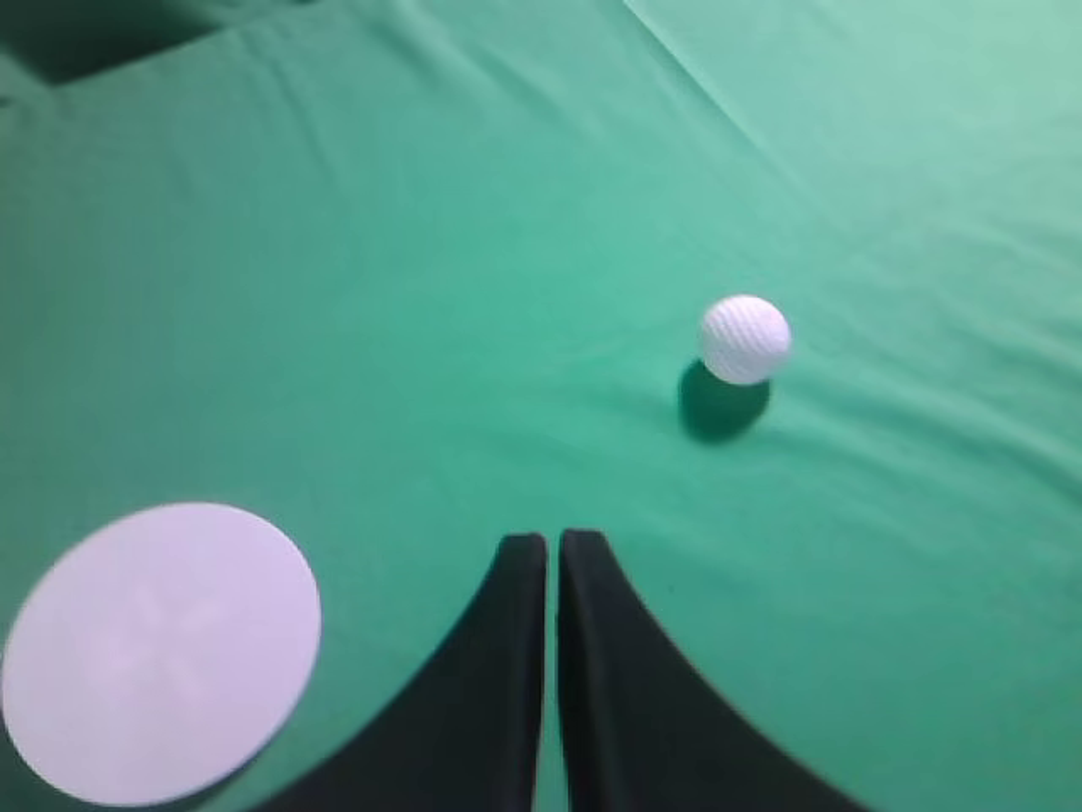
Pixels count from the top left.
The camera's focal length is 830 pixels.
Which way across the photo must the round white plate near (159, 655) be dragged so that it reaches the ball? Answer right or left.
right
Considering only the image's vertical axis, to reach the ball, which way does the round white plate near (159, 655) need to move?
up
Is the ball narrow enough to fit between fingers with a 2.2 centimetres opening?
no
